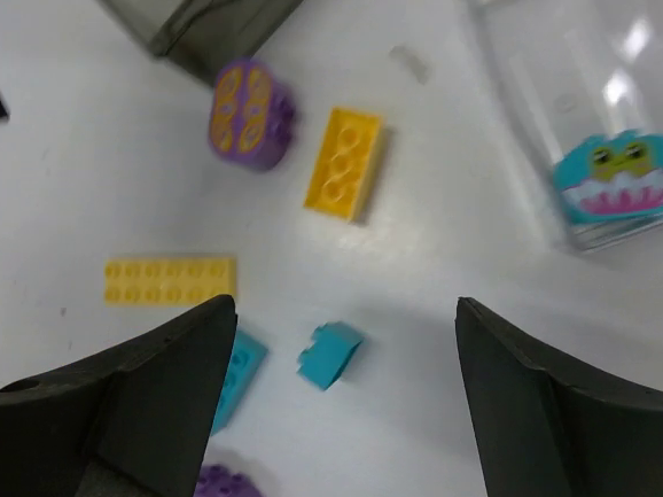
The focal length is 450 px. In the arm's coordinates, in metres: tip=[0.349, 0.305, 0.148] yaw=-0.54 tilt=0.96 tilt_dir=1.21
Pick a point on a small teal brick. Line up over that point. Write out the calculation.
Small teal brick: at (336, 341)
Spot straight below the gripper: (405, 295)
Gap right in the image ≈ -0.034 m
Gap up in the image ≈ -0.024 m
Image right, in the arm's axes = (cos(yaw), sin(yaw)) = (cos(-0.54), sin(-0.54)) = (0.858, -0.514)
Image up, in the arm's axes = (-sin(yaw), cos(yaw)) = (0.514, 0.858)
Move = gap right × image right + gap up × image up = -0.034 × (0.858, -0.514) + (-0.024) × (0.514, 0.858) = (-0.042, -0.003) m
Goal = tip + move = (0.349, 0.305) + (-0.042, -0.003) = (0.307, 0.302) m
Length of the move = √((-0.042)² + (-0.003)²) = 0.042 m
Already lined up (within 0.02 m)? 0.042 ≥ 0.02, so no
